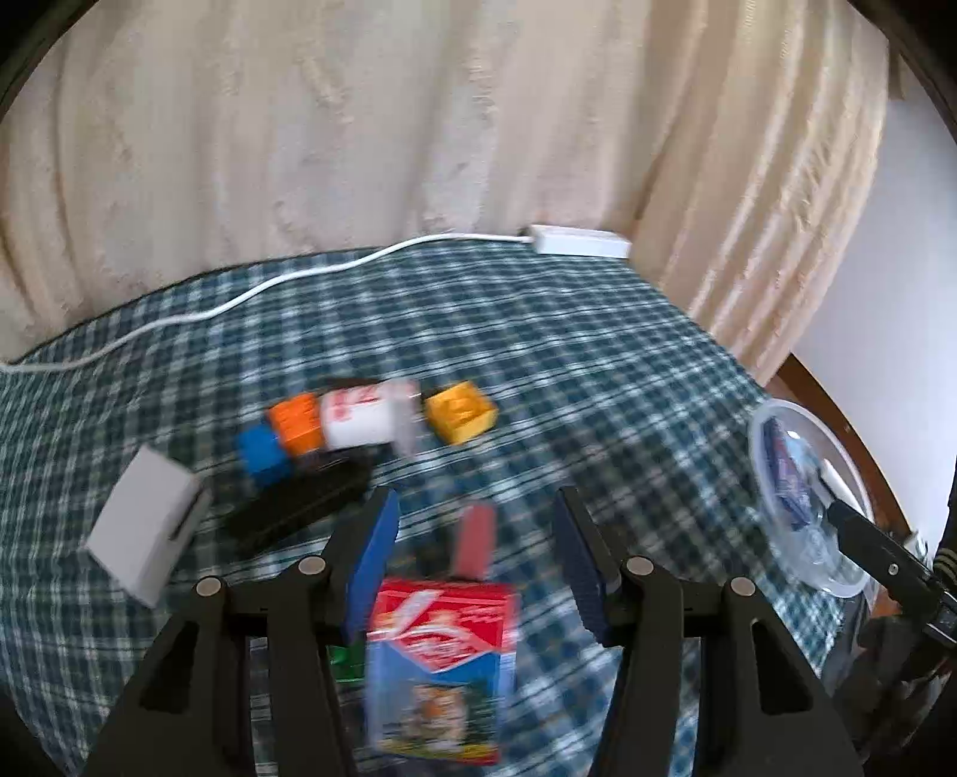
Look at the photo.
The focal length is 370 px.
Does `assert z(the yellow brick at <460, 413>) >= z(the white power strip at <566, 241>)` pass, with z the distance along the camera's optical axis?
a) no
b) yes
a)
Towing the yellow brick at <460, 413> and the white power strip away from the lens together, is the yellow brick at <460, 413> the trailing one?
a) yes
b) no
a)
